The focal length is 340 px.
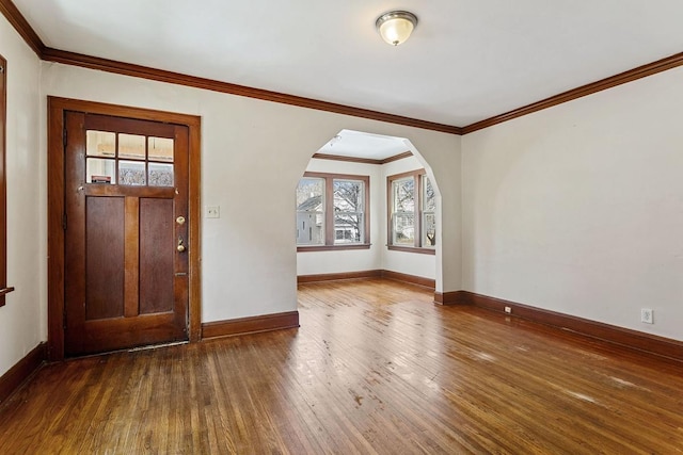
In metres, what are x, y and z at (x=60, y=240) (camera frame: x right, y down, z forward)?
(-2.39, 0.11, 2.89)

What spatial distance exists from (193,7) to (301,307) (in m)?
3.63

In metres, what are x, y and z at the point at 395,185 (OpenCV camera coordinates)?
(1.15, -0.89, 7.23)

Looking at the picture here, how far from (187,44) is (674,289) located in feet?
15.2

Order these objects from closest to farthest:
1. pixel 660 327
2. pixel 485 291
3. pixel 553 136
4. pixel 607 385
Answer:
pixel 607 385 < pixel 660 327 < pixel 553 136 < pixel 485 291

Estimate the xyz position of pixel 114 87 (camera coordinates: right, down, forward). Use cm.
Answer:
(-205, -127, 308)

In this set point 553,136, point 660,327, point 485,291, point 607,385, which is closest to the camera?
point 607,385

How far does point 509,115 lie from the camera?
4352 millimetres

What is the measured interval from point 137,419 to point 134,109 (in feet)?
8.52

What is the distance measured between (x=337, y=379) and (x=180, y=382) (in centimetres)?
116

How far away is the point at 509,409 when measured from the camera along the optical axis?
213 cm

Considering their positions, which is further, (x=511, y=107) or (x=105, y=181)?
(x=511, y=107)

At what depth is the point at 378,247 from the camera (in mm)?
7422

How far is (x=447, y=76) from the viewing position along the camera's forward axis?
10.9 feet

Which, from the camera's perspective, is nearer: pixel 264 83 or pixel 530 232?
pixel 264 83

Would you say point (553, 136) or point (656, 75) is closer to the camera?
point (656, 75)

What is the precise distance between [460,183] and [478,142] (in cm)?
64

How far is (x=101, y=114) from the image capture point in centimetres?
305

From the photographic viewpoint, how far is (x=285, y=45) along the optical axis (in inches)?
108

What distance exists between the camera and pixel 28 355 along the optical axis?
256cm

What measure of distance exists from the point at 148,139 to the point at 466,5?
290 cm

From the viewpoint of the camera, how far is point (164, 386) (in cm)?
246

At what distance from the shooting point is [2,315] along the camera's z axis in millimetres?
2207
